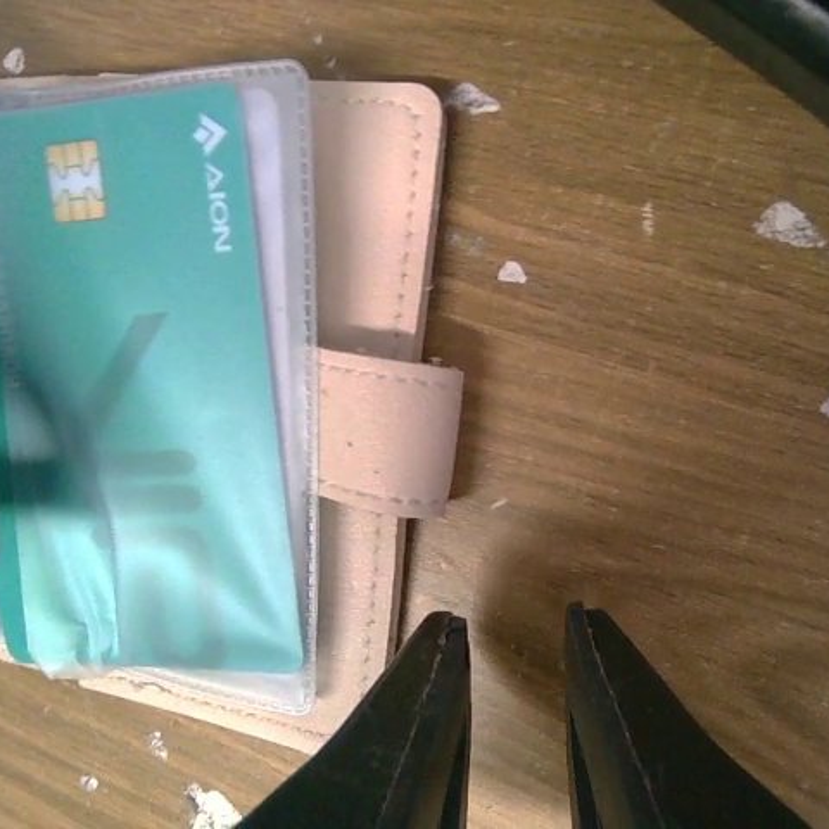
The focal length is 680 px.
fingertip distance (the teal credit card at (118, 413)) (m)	0.07
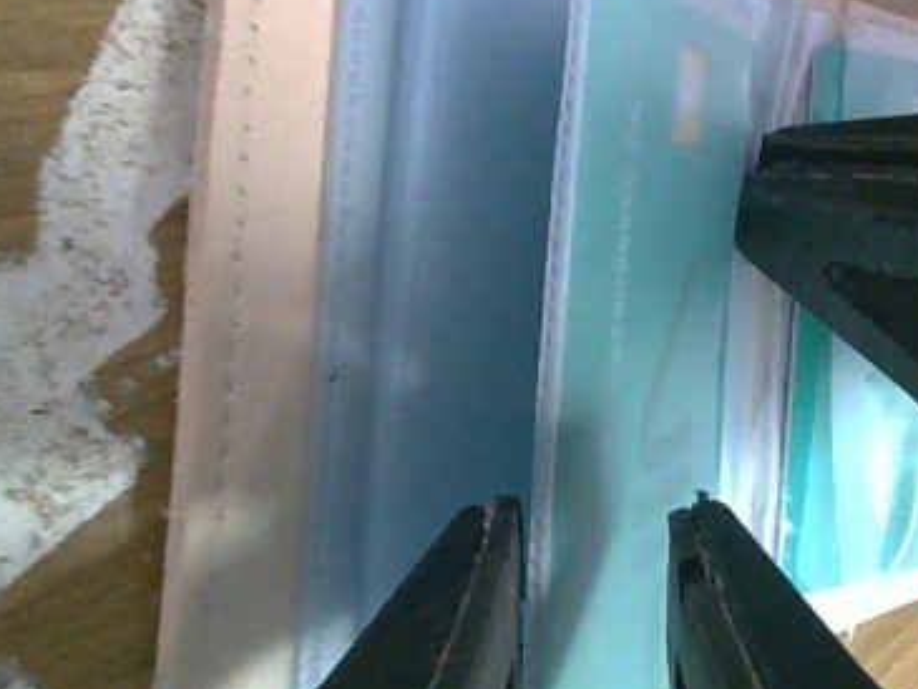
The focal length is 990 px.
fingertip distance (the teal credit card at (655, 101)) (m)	0.05
